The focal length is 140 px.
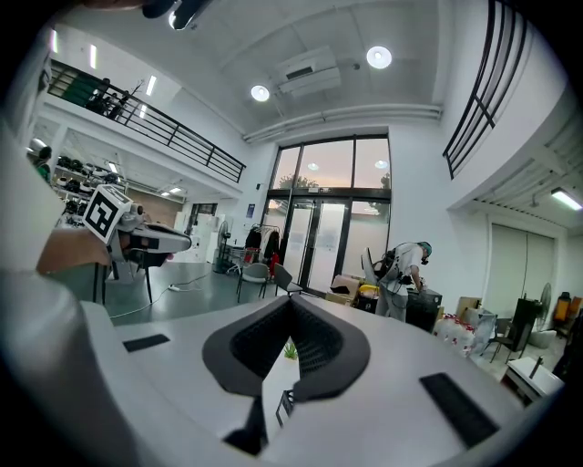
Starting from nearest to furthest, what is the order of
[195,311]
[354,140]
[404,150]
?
[195,311] → [404,150] → [354,140]

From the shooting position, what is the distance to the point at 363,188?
307.9 centimetres

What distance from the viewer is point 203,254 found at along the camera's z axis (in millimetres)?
4597

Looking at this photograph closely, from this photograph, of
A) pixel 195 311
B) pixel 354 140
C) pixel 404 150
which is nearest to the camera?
pixel 195 311

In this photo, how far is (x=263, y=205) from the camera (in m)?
4.451

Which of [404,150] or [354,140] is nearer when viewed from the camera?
[404,150]

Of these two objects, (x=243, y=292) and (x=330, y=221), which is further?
(x=330, y=221)

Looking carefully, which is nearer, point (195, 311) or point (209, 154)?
point (195, 311)

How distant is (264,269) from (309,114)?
4345 millimetres

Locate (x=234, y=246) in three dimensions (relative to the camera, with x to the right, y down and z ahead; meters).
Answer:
(-1.777, 0.607, 4.101)

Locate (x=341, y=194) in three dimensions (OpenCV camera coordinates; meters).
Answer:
(1.259, -0.824, 3.314)

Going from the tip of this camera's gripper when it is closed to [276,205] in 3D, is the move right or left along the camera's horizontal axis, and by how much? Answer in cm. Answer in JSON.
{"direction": "left", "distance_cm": 46.8}

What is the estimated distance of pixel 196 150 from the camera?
342.3cm

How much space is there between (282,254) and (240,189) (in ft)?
9.106

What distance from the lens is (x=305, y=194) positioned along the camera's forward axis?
12.475 ft

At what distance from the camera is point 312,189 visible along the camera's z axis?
3715 mm

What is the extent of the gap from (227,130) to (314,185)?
3.828 meters

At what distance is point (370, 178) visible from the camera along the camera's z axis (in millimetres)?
3099

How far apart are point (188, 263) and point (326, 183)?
4.720 meters

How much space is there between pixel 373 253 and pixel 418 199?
5.037ft

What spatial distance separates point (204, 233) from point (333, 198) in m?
4.758

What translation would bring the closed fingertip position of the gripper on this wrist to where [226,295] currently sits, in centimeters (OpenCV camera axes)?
(-121.0, 123.4, 217.6)

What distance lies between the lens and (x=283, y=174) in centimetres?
445.9

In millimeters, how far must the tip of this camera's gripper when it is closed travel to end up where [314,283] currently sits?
3515

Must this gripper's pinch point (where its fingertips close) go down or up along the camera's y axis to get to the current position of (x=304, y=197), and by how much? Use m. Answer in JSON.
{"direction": "up", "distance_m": 0.908}

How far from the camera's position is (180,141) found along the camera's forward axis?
9.628 feet

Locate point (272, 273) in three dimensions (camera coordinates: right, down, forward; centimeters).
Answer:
(-48.4, 119.9, 347.6)
